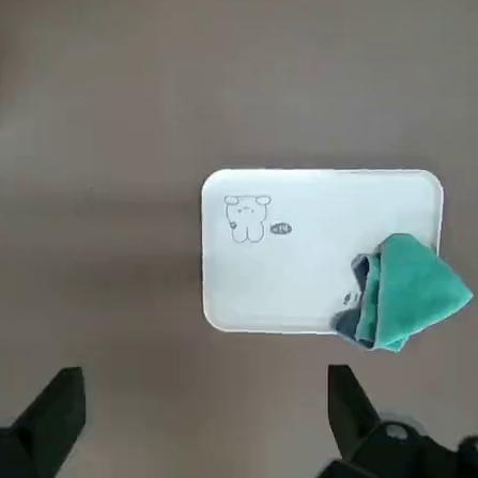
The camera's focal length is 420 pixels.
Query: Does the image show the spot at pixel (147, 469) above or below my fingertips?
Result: Below.
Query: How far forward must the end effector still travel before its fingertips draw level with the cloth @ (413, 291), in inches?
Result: 13.7 in.
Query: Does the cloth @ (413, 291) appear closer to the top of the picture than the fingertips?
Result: Yes.
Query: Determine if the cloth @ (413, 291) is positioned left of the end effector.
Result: No.
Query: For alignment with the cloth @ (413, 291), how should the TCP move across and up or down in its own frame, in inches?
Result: 9.1 in to the right and 2.8 in down.
